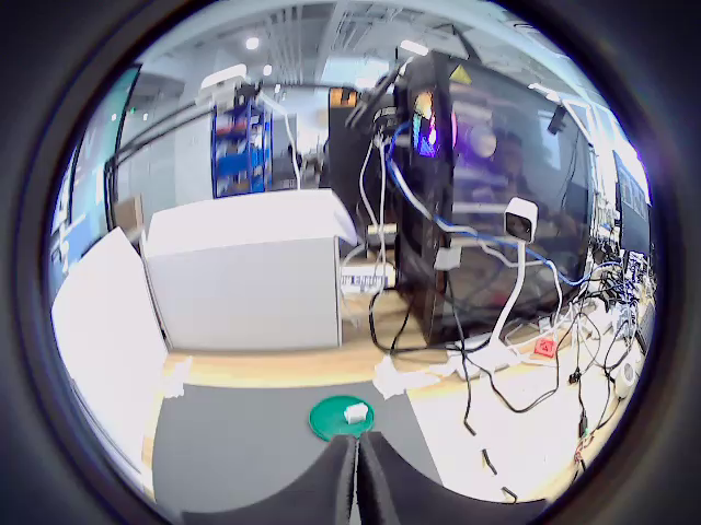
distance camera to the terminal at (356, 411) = 0.369m
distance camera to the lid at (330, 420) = 0.361m
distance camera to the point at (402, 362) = 0.475m
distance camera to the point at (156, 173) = 3.195m
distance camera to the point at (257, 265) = 0.440m
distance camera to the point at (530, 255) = 0.461m
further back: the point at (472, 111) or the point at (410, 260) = the point at (410, 260)
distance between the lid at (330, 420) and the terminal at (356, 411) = 0.037m
